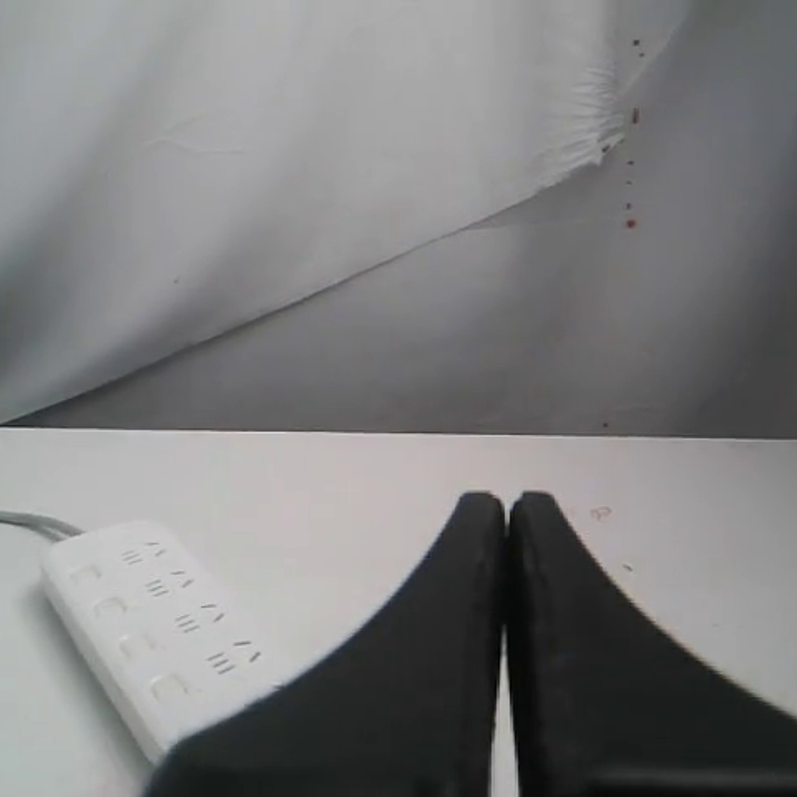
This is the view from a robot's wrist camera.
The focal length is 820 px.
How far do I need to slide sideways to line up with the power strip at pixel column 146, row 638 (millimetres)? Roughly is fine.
179 left
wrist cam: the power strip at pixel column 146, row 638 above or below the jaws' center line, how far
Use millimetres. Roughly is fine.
209 down
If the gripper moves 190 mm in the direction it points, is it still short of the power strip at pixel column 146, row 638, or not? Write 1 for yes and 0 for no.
1
